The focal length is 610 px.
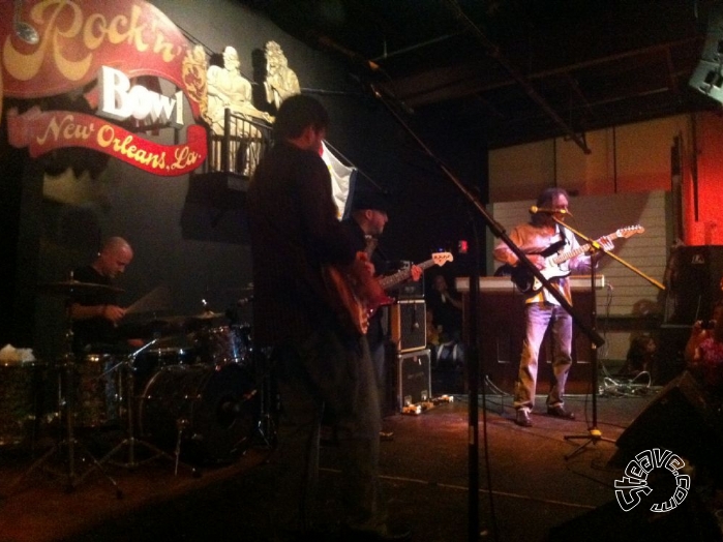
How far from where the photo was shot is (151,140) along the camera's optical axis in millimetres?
5634

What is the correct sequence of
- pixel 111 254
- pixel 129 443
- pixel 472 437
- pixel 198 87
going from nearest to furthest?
pixel 472 437
pixel 129 443
pixel 111 254
pixel 198 87

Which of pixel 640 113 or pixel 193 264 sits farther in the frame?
pixel 640 113

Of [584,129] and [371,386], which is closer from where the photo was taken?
[371,386]

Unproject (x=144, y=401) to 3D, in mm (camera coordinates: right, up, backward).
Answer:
(-1445, -870, -4064)

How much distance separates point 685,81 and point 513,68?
3.30 meters

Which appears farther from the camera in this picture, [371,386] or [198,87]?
[198,87]

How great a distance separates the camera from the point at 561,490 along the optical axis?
11.4 feet

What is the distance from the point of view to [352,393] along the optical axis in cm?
243

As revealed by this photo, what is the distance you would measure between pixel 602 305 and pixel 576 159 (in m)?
2.68

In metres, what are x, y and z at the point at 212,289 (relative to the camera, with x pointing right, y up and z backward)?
(-1.54, -0.19, -6.33)

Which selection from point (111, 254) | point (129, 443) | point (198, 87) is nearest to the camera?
point (129, 443)

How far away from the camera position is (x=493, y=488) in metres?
3.54

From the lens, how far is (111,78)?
4810mm

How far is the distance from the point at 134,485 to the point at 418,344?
3323 millimetres

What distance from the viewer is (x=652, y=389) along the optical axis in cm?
736

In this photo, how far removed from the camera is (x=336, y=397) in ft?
7.91

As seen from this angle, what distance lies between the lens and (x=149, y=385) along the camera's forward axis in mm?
4107

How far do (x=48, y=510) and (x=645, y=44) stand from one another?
7.29m

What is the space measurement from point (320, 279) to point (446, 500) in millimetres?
1638

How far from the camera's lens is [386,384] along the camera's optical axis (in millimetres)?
5883

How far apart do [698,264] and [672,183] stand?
2654 millimetres

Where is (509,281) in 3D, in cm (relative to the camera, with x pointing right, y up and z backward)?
(167, -12, -691)
